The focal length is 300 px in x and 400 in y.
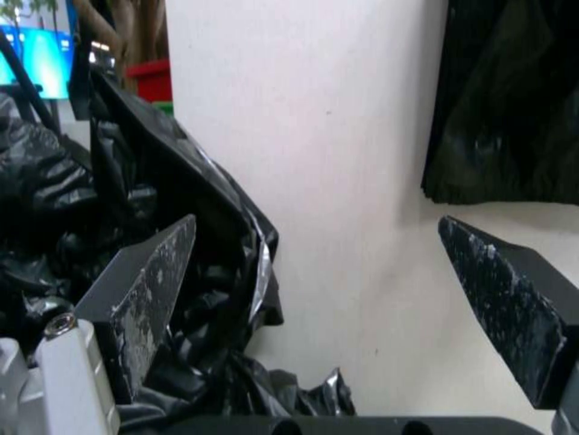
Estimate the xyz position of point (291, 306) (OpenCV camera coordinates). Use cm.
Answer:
(-0.1, 12.5, 56.3)

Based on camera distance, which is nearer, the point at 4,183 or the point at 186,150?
the point at 186,150

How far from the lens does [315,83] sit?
1.579 feet

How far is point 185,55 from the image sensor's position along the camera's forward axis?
1.671 ft

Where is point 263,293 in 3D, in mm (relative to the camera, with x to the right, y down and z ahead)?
(-36, 75, 393)

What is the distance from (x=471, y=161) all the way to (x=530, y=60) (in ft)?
0.38

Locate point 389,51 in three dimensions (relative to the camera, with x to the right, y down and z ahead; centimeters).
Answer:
(15.1, -19.4, 45.4)

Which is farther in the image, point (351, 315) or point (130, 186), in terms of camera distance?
point (351, 315)

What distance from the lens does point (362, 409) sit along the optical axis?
572 millimetres

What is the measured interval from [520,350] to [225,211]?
1.066 ft

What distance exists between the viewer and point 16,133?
498 mm

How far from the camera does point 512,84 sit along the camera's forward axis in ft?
1.29

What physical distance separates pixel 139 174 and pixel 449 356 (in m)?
0.55

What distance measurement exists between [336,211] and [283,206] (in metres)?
0.09

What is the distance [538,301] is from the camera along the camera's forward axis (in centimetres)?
7.8

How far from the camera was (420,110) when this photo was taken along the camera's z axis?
461 mm

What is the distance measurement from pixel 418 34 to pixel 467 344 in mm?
399

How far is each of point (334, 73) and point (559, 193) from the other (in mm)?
354

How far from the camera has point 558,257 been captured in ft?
1.54

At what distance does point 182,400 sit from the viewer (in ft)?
1.31
